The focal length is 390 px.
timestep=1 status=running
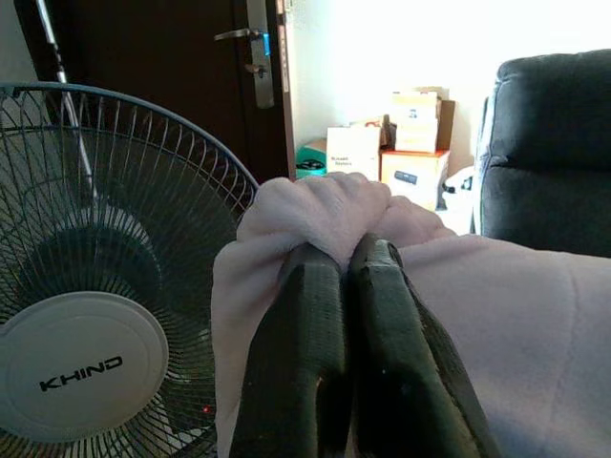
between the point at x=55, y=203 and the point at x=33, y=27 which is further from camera point at x=33, y=27
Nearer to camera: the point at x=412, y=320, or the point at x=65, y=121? point at x=412, y=320
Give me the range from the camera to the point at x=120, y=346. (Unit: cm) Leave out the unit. 25.3
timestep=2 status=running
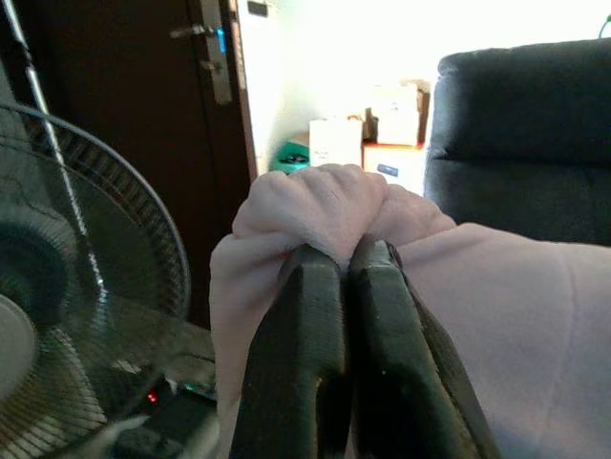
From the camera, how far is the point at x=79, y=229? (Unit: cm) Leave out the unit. 36.9
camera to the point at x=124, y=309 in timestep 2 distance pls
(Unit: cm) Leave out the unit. 39.5
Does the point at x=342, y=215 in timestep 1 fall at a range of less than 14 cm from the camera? Yep
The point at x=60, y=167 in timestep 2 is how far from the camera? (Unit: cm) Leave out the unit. 33.9
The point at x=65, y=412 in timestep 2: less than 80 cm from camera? Yep
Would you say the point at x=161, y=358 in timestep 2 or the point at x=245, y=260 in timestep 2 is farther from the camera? point at x=161, y=358 in timestep 2
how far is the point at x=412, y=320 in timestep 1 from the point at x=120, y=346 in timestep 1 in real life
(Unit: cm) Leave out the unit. 24.6
